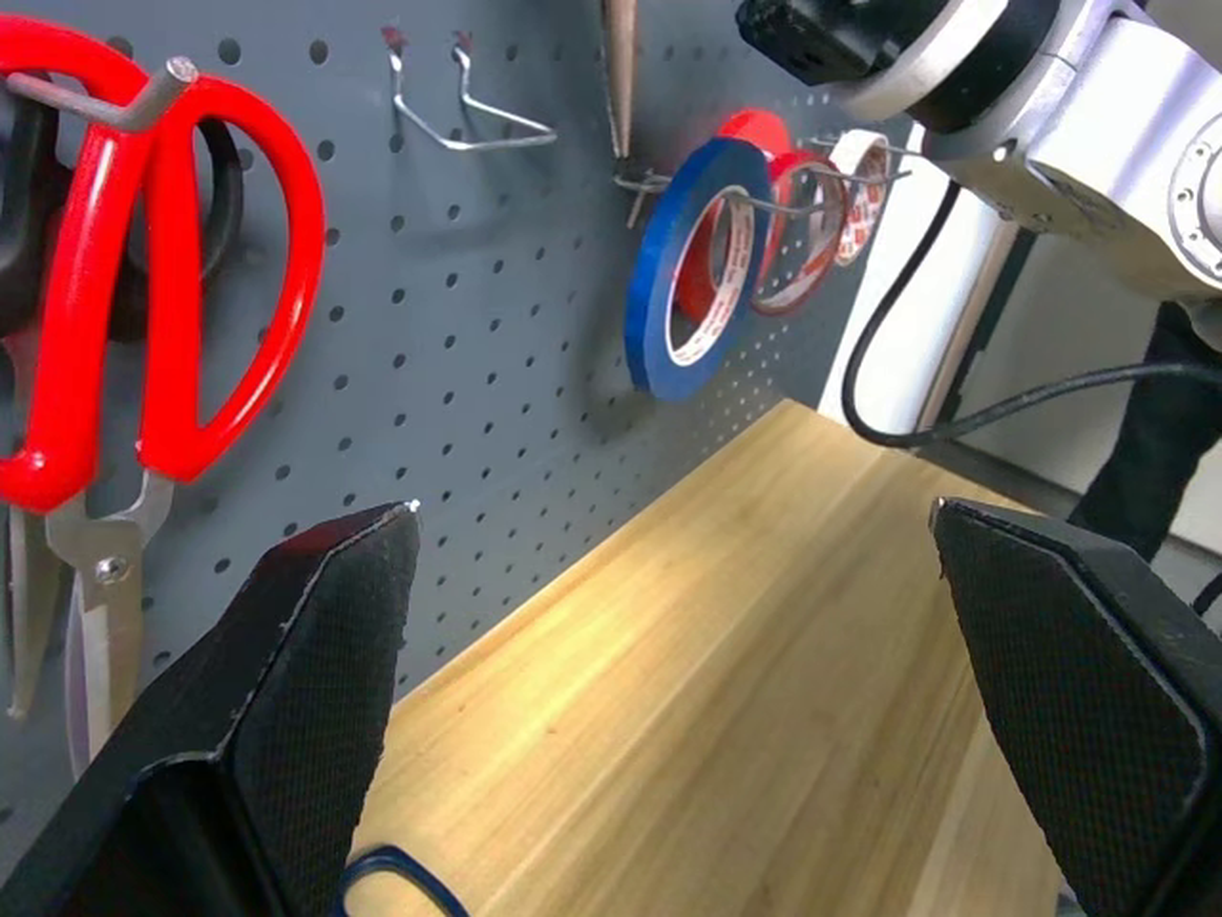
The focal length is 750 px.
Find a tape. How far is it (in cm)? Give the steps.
Location: (722, 170)
Edge pixels: (659, 398), (734, 140)
Size in pixels = sqrt((734 - 659)^2 + (398 - 140)^2) = 269 px
Actual size: about 11.8 cm
Distance from the camera = focal length * actual size / size in pixels = 750 * 11.8 / 269 = 32.9 cm
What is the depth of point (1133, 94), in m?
0.198
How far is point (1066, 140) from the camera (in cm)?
20.4
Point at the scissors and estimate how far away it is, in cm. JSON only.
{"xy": [48, 472], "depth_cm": 13.0}
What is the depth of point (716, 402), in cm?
56.5
